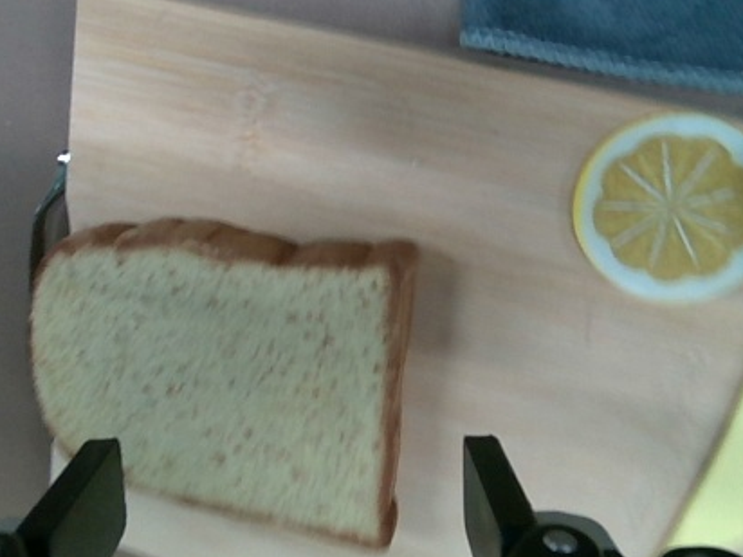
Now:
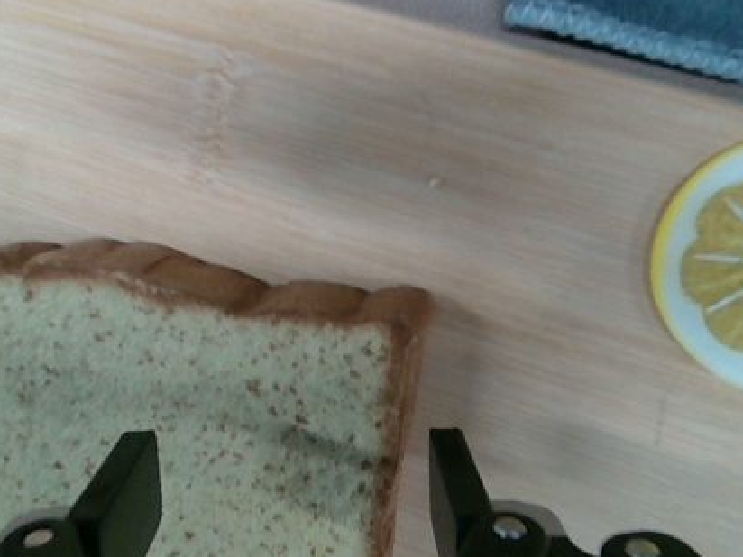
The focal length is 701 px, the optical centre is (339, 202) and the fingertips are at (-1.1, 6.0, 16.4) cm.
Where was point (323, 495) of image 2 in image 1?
[347, 393]
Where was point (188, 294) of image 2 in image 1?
[241, 253]
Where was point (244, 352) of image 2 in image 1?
[284, 293]
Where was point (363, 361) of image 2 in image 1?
[371, 294]
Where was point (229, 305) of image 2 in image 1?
[272, 259]
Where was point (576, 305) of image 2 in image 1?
[522, 245]
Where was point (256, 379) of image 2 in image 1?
[295, 312]
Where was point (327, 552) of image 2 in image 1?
[352, 436]
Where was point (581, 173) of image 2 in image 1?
[520, 150]
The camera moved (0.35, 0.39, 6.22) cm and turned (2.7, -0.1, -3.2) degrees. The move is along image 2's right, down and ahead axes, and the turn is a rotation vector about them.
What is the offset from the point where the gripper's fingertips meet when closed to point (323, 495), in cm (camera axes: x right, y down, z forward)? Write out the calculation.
In image 1: (347, 393)
Lens distortion: small
With the camera's turn undone = (347, 393) rotated by (-2.7, 0.1, 3.2) degrees = (337, 429)
Disparity in y = 429 − 495 = -66 px
Pixels from centre = 429 − 202 = 227 px
Depth = (focal length × move down − pixels from centre × move ahead) / disparity = (701 × 0.39 − 227 × 6.22) / (-66) = (273.39 − 1411.94) / (-66) = -1138.55 / (-66) = 17.3 cm
Right of the camera = (x − centre x) × depth / focal length = (323 − 339) × 17.3 / 701 = -0.4 cm
Down from the camera = (y − centre y) × depth / focal length = (495 − 202) × 17.3 / 701 = 7.2 cm
From the fingertips = (right, down, depth) − fingertips = (-0.4, 7.2, 17.3) − (-1.1, 6.0, 16.4) = (0.7, 1.2, 0.9) cm
Is that point where the fingertips would close? maybe
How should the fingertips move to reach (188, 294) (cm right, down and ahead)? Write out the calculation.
In image 1: (241, 253)
Lens distortion: small
With the camera's turn undone = (241, 253) rotated by (-2.7, 0.1, 3.2) degrees = (238, 281)
Disparity in x = 238 − 188 = 50 px
Pixels from centre = 238 − 339 = -101 px
Depth = (focal length × move right − pixels from centre × move ahead) / disparity = (701 × 0.35 − (-101) × 6.22) / 50 = (245.35 − (-628.22)) / 50 = 873.57 / 50 = 17.5 cm
Right of the camera = (x − centre x) × depth / focal length = (188 − 339) × 17.5 / 701 = -3.8 cm
Down from the camera = (y − centre y) × depth / focal length = (294 − 202) × 17.5 / 701 = 2.3 cm
From the fingertips = (right, down, depth) − fingertips = (-3.8, 2.3, 17.5) − (-1.1, 6.0, 16.4) = (-2.7, -3.7, 1.1) cm
Is that point where the fingertips would close? no
